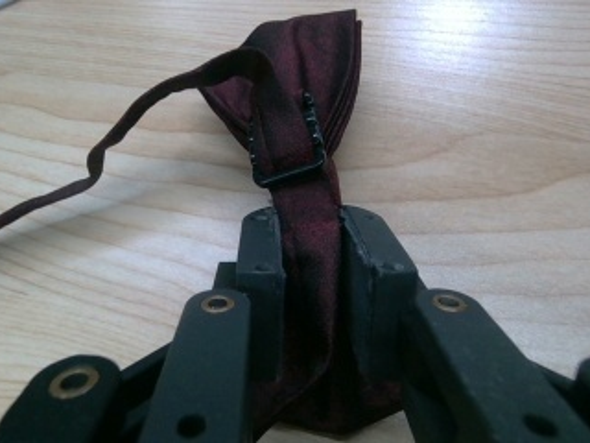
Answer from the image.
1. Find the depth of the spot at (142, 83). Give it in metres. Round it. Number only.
0.16
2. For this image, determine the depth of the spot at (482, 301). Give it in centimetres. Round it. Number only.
11
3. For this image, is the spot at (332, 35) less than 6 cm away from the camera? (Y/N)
N
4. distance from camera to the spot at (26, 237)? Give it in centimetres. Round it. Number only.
13
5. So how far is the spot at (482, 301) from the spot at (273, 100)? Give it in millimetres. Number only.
77
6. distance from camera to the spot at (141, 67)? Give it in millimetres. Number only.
159
